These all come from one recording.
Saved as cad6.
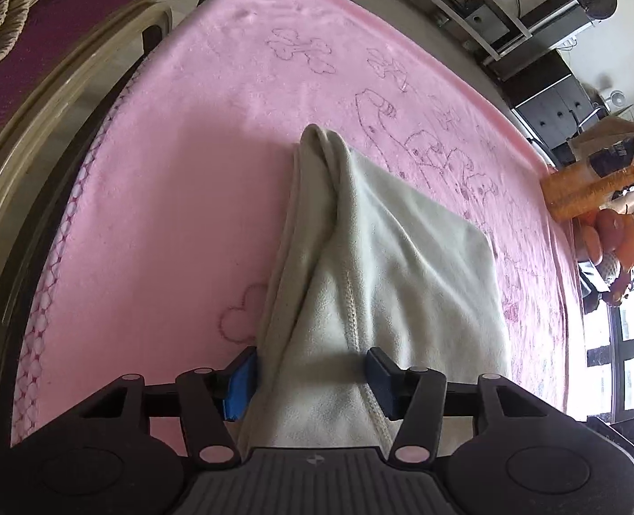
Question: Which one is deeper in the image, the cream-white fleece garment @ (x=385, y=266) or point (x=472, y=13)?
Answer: point (x=472, y=13)

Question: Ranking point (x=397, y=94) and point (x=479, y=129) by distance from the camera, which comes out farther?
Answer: point (x=479, y=129)

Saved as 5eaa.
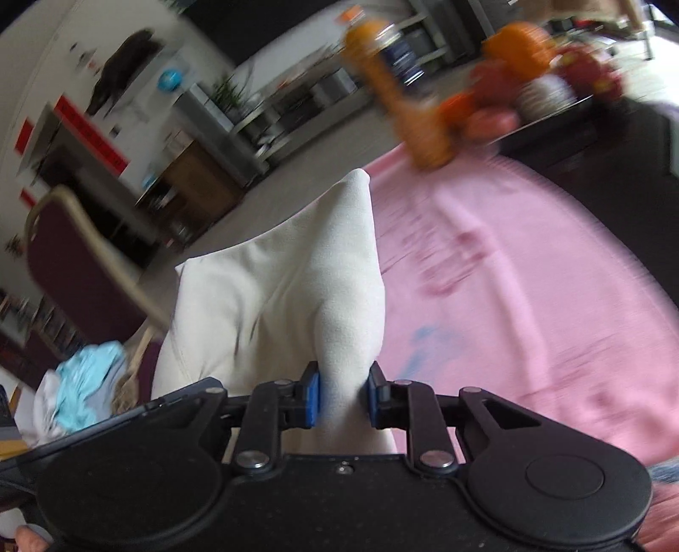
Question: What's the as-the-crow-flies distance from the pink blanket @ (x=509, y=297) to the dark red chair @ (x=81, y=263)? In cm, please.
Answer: 83.2 centimetres

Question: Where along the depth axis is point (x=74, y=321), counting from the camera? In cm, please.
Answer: 66.1 centimetres

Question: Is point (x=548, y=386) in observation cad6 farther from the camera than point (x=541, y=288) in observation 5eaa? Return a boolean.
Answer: true

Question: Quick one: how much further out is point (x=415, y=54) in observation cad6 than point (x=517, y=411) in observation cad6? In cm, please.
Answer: 31.0 centimetres

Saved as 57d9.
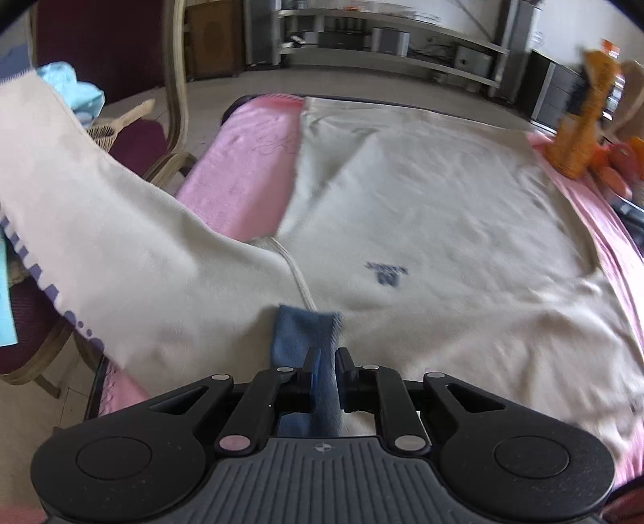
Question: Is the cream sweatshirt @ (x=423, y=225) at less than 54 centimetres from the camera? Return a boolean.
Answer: true

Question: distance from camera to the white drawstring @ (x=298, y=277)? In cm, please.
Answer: 21.6 centimetres

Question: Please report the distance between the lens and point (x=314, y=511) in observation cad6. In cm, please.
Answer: 4.4 centimetres

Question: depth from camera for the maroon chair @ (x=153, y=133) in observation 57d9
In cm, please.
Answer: 30.7 centimetres

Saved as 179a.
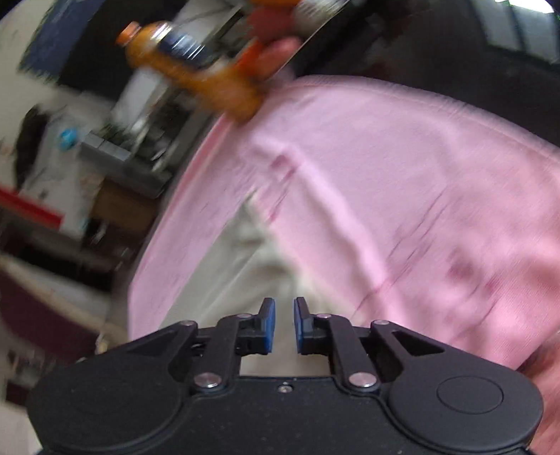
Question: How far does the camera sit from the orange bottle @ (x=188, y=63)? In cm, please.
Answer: 35.8 centimetres

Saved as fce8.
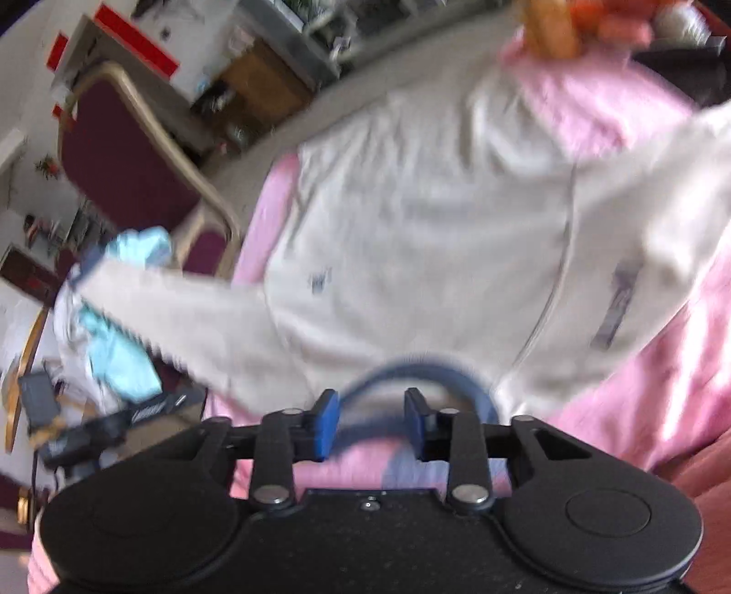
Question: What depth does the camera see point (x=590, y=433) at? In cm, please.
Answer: 17.1 centimetres

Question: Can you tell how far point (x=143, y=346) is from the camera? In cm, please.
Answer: 42.9 centimetres

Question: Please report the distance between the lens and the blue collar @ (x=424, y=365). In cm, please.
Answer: 26.1 centimetres

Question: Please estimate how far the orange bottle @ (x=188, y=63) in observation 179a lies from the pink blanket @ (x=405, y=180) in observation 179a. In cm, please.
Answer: 38.1 centimetres

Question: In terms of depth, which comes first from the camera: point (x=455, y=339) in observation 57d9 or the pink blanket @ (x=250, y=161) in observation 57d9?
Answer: point (x=455, y=339) in observation 57d9

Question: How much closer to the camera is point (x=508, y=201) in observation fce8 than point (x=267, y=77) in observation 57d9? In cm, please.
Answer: 135.8 centimetres

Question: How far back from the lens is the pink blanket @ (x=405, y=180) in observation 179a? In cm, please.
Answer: 18.7 centimetres

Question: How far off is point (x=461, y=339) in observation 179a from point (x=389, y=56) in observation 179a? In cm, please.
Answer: 30.5 centimetres

